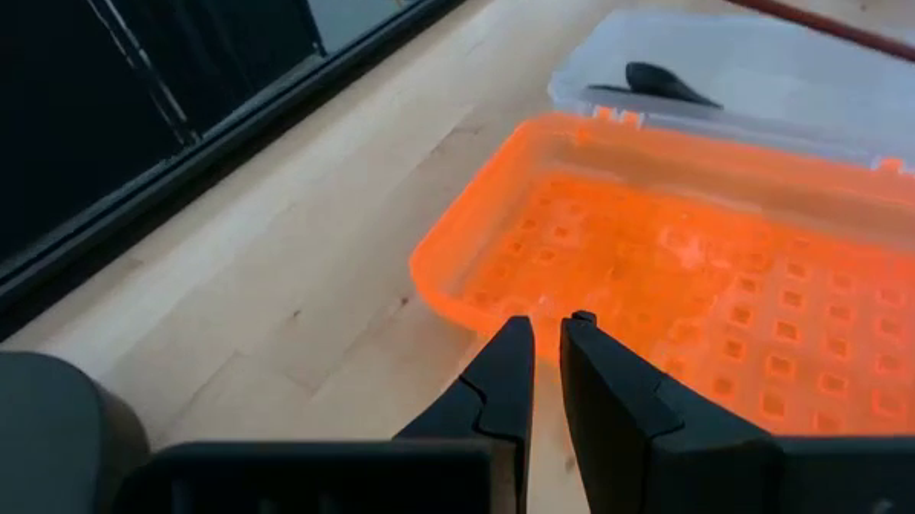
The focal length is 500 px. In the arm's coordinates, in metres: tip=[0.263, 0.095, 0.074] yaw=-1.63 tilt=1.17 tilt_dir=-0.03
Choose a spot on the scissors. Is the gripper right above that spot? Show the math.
Scissors: pixel (654, 80)
Where the gripper would land: (543, 481)
Offset right in the image ~ 0.087 m
Offset up in the image ~ 0.228 m
Image right, in the arm's axes = (cos(yaw), sin(yaw)) = (cos(-1.63), sin(-1.63)) = (-0.059, -0.998)
Image up, in the arm's axes = (-sin(yaw), cos(yaw)) = (0.998, -0.059)
Move = offset right * image right + offset up * image up = 0.087 * (-0.059, -0.998) + 0.228 * (0.998, -0.059) = (0.222, -0.100) m
New position = tip + move = (0.263, 0.095) + (0.222, -0.100) = (0.485, -0.005) m
Length of the move = sqrt(0.222**2 + (-0.100)**2) = 0.243 m
Lined up (within 0.02 m)? 0.243 >= 0.02, so no
